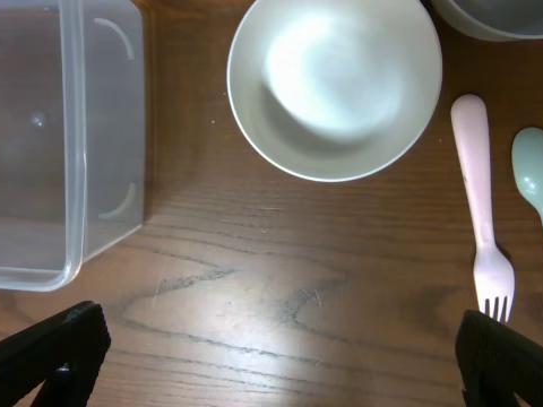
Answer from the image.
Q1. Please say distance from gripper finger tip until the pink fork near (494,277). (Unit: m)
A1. I estimate 0.216m.

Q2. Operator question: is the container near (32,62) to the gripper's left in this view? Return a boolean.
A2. True

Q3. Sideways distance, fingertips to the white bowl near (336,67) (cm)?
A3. 3.9cm to the right, roughly.

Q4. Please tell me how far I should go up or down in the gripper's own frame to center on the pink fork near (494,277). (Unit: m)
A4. Go 0.079m down.

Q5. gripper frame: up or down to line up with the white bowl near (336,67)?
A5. It's up in the gripper's frame.

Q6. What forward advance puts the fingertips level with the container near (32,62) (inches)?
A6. Roughly 8.5in.

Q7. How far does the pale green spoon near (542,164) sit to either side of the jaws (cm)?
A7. 17.0cm to the right, roughly.

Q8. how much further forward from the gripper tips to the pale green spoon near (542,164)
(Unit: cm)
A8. Looks like 15.2cm.

